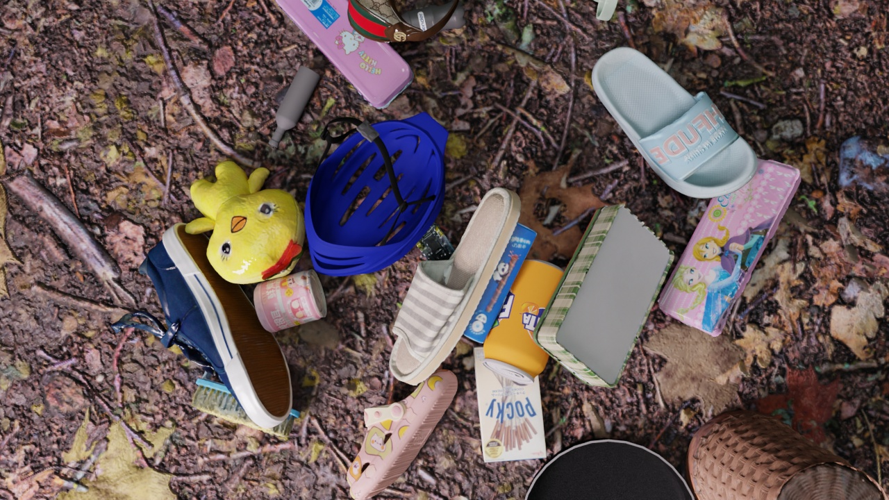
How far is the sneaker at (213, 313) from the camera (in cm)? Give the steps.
Edge pixels: (139, 271), (289, 373)
True size parallel to the image plane ≈ 22.9 cm
Size in pixels = √((289 − 139)² + (373 − 271)²) = 181 px
Focal length ≈ 640 px
Depth = focal length × true size ÷ size in pixels = 640 × 22.9 ÷ 181 = 81.0 cm
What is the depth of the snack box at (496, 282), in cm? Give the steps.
Edge pixels: (527, 227), (473, 341)
True size parallel to the image plane ≈ 16.0 cm
Size in pixels = √((527 − 473)² + (341 − 227)²) = 126 px
Depth = focal length × true size ÷ size in pixels = 640 × 16.0 ÷ 126 = 81.3 cm
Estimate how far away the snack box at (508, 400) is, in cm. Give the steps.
Edge pixels: (480, 347), (490, 462)
True size parallel to the image plane ≈ 15.1 cm
Size in pixels = √((490 − 480)² + (462 − 347)²) = 115 px
Depth = focal length × true size ÷ size in pixels = 640 × 15.1 ÷ 115 = 84.0 cm
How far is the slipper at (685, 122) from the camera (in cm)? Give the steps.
Edge pixels: (611, 49), (730, 193)
True size parallel to the image plane ≈ 23.5 cm
Size in pixels = √((730 − 611)² + (193 − 49)²) = 187 px
Depth = focal length × true size ÷ size in pixels = 640 × 23.5 ÷ 187 = 80.4 cm
